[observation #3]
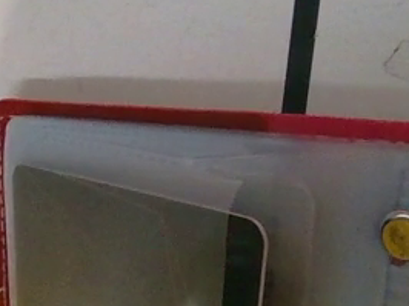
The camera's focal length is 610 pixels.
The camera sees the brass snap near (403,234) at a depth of 90mm.
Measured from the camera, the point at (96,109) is 117mm away.
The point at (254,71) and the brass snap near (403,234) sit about 35mm from each other.
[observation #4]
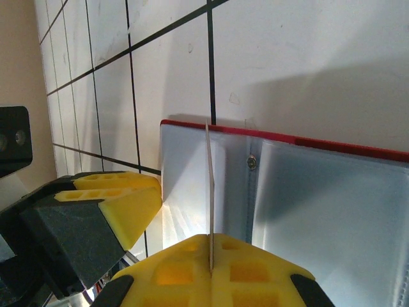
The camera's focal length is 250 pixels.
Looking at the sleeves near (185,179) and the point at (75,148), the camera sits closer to the sleeves near (185,179).
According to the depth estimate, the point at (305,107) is 100mm from the camera.
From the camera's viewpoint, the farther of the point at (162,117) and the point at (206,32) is the point at (162,117).
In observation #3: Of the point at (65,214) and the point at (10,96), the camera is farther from the point at (10,96).
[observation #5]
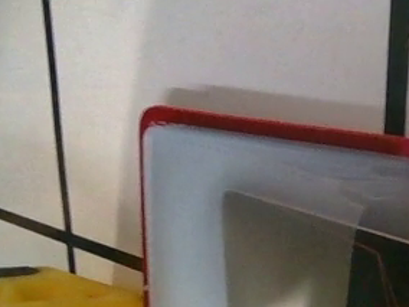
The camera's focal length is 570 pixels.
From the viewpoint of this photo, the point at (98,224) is 155mm away.
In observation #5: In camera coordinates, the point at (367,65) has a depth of 91mm.
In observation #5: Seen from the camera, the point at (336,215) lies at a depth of 88mm.
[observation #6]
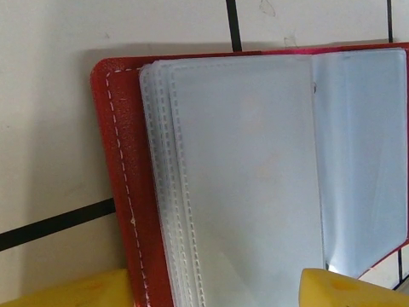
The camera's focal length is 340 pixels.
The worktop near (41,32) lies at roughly 78mm from the camera.
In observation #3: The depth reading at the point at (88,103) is 118mm.
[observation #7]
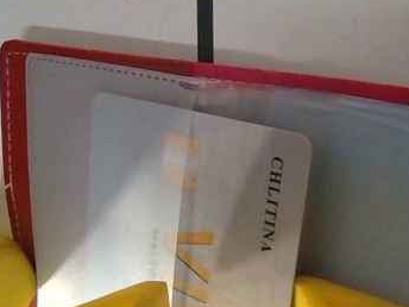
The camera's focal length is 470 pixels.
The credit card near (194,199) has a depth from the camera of 98mm.
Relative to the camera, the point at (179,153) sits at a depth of 99mm.
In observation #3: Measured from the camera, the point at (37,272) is 108mm away.
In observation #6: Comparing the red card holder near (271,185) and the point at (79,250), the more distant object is the red card holder near (271,185).
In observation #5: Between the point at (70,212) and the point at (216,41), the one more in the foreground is the point at (216,41).
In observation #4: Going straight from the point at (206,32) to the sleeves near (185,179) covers 83mm.
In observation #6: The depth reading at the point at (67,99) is 82mm.
